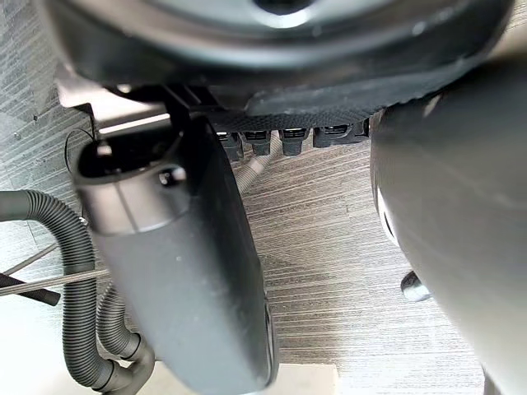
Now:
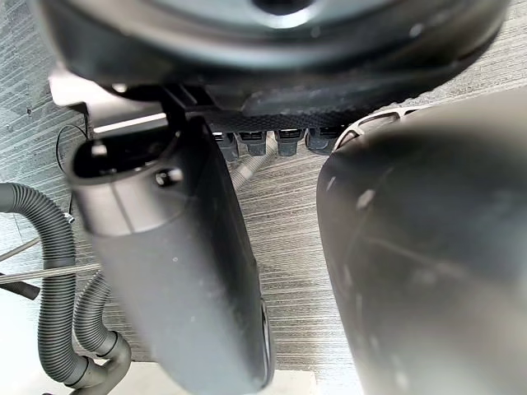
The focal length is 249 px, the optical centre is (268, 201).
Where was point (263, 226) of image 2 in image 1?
[276, 221]
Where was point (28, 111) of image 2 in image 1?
[34, 118]
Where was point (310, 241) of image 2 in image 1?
[325, 234]
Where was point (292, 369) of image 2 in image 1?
[313, 362]
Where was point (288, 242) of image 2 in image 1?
[303, 235]
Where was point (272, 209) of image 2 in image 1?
[284, 203]
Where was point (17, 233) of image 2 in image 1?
[32, 240]
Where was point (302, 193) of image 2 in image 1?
[315, 185]
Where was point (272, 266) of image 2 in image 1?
[287, 260]
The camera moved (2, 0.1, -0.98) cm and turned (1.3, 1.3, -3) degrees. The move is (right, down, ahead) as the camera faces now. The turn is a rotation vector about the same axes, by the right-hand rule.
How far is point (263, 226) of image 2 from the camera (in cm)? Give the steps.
In image 1: (276, 221)
Lens distortion: small
With the camera's turn undone = (276, 221) rotated by (-1.3, -1.3, 3) degrees = (269, 227)
Disparity in x = 269 - 263 = 6 px, too small to triangulate
Depth ~ 69.1 cm
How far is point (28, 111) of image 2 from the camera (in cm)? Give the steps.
In image 1: (34, 118)
Lens distortion: small
With the camera's turn undone = (34, 118) rotated by (-1.3, -1.3, 3) degrees = (30, 110)
Disparity in x = 30 - 28 = 2 px, too small to triangulate
Depth ~ 82.2 cm
